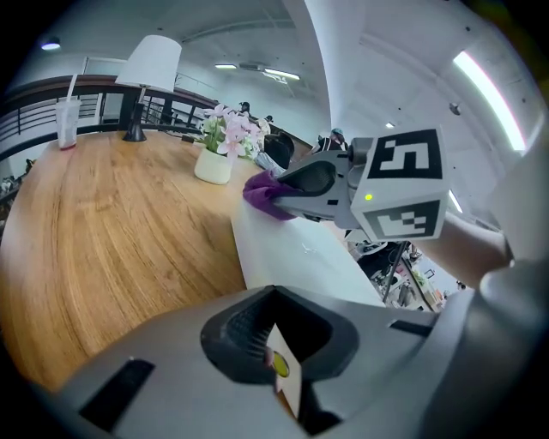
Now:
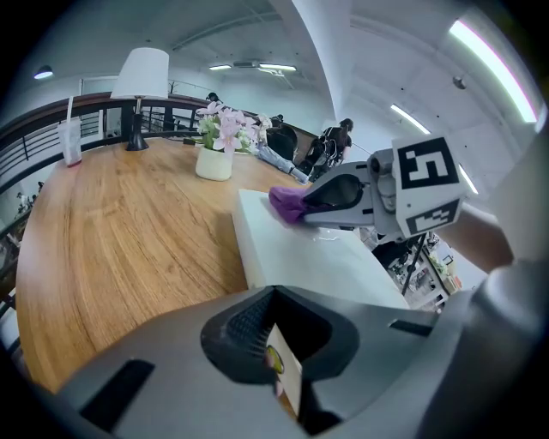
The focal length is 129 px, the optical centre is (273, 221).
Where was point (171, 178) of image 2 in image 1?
[169, 177]
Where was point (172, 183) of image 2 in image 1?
[170, 182]
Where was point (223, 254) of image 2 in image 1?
[222, 262]
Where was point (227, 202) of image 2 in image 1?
[226, 208]
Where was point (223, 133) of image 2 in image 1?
[228, 138]
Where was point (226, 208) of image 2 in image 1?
[225, 214]
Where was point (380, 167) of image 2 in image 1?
moved
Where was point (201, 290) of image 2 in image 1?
[201, 298]
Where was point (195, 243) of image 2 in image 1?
[194, 249]
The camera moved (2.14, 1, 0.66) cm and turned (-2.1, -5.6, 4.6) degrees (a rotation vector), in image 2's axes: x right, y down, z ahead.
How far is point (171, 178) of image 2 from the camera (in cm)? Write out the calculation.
Same point in image 1: (169, 177)
Lens distortion: too large to triangulate
Estimated depth ≈ 26.5 cm
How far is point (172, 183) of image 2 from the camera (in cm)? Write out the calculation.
Same point in image 1: (170, 182)
Lens distortion: too large to triangulate
Estimated depth ≈ 25.1 cm
